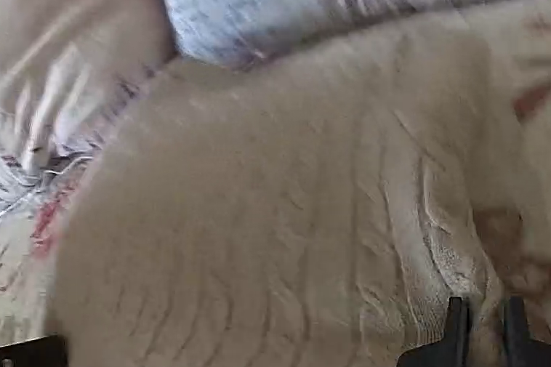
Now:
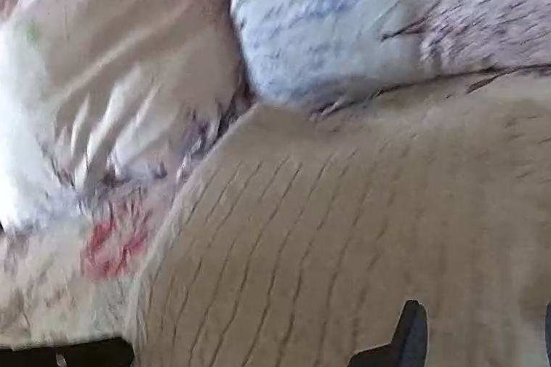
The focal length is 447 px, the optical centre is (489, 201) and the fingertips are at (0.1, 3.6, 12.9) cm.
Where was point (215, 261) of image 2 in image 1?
[133, 221]
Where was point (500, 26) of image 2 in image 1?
out of view
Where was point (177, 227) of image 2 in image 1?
[94, 182]
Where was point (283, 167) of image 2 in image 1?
[194, 115]
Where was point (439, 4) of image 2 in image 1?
out of view
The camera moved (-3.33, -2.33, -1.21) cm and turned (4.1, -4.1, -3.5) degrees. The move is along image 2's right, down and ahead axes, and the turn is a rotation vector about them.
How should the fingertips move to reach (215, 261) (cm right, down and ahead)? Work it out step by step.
In image 1: (133, 221)
Lens distortion: too large to triangulate
Estimated depth ≈ 18.3 cm
Right of the camera ≈ -13.1 cm
Down from the camera ≈ 2.9 cm
From the fingertips = (right, down, depth) − fingertips = (-13.1, 2.9, 18.3) − (0.1, 3.6, 12.9) = (-13.2, -0.7, 5.4) cm
Between the fingers? no
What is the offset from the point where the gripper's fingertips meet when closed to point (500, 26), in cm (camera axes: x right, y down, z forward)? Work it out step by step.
In image 1: out of view, so can't triangulate
Estimated depth ≈ 30.7 cm
Right of the camera ≈ 0.8 cm
Down from the camera ≈ -12.7 cm
From the fingertips = (right, down, depth) − fingertips = (0.8, -12.7, 30.7) − (0.1, 3.6, 12.9) = (0.7, -16.3, 17.8) cm
Between the fingers? no
